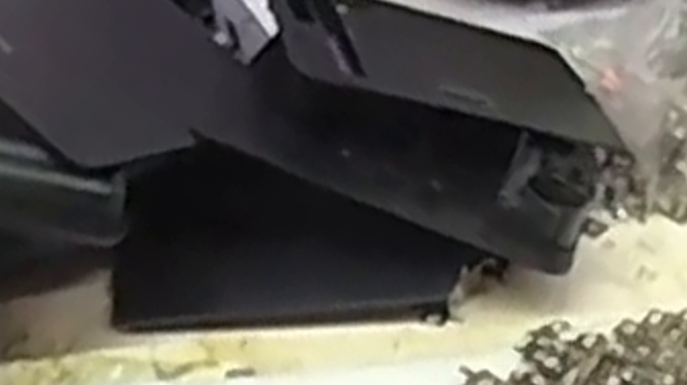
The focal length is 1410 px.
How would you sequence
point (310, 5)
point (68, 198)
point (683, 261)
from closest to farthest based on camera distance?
point (68, 198), point (683, 261), point (310, 5)

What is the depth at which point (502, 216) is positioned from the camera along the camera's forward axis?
1.505 feet

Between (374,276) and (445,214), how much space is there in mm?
32

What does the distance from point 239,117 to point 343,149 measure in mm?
37

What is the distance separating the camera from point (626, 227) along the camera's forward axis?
1.660 feet

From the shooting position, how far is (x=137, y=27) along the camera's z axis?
51.2 cm

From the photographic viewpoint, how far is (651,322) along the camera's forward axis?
450mm

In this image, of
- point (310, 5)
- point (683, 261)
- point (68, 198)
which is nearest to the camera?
point (68, 198)

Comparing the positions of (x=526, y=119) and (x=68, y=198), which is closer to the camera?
(x=68, y=198)

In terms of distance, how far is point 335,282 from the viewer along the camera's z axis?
1.550 ft

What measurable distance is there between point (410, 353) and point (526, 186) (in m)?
0.068

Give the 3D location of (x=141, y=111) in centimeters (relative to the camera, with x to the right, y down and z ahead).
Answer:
(-6.5, -2.7, 46.6)

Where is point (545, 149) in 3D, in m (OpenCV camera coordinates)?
(0.072, -0.015, 0.501)

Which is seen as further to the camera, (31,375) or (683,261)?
(683,261)

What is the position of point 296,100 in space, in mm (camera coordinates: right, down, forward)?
(-16, -33, 504)

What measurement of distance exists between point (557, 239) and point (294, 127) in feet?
0.329

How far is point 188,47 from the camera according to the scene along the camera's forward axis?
1.698ft

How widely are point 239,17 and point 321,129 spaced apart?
106 millimetres

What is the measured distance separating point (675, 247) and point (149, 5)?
212mm

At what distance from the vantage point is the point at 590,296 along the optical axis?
0.471m

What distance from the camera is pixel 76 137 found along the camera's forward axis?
0.439 meters

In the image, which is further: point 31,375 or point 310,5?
point 310,5

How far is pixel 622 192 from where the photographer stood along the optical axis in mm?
523
